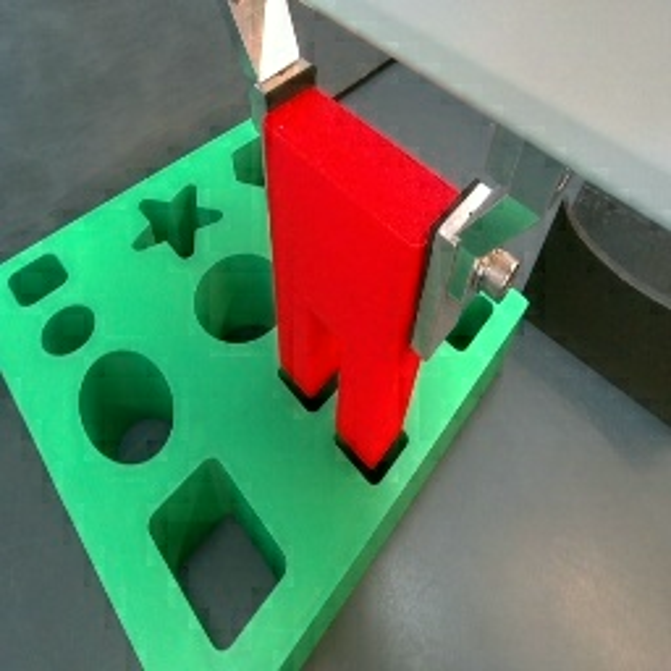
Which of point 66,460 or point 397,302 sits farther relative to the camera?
point 66,460

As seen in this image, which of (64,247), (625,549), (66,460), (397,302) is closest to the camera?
(397,302)

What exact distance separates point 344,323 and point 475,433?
0.470 feet

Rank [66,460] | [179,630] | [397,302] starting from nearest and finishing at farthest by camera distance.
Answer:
[397,302], [179,630], [66,460]

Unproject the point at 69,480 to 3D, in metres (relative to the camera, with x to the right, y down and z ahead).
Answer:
(-0.111, 0.046, 0.174)

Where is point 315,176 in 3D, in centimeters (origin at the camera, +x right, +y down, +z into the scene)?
(-0.3, -3.6, 12.1)

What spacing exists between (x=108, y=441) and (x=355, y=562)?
144 millimetres

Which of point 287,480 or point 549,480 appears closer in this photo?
point 287,480

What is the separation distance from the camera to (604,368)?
27.3 centimetres

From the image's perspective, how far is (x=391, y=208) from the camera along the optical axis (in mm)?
112

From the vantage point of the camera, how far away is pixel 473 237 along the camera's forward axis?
0.326 feet

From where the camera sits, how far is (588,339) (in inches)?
10.70

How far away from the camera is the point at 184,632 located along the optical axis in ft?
0.488

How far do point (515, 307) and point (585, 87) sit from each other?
188mm

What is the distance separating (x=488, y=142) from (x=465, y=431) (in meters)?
0.262

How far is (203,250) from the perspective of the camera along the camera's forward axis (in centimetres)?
24.7

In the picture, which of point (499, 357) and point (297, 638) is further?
point (499, 357)

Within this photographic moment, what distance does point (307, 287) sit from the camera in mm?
151

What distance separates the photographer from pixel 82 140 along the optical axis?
30.0 centimetres

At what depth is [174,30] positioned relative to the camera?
33.6cm

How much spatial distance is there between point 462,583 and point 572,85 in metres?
0.193

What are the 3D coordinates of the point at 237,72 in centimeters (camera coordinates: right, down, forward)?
(-8.3, -18.4, 37.5)
